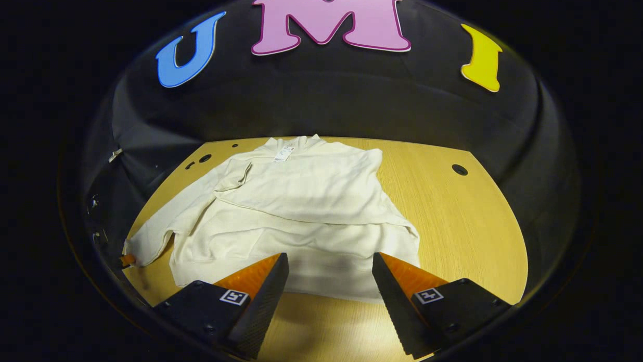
* **nearer to lens (the spot at pixel [284, 152] / the spot at pixel [354, 225]):** spot at pixel [354, 225]
* **depth to the spot at pixel [216, 275] (inches):** 7.1
* **lens-to-spot at pixel [285, 216] distance (inches):** 11.3
* **lens-to-spot at pixel [233, 222] distance (inches):** 10.9
* **the spot at pixel [260, 226] observed depth (inches):** 10.7
* **the spot at pixel [434, 250] camera distance (inches):** 8.4
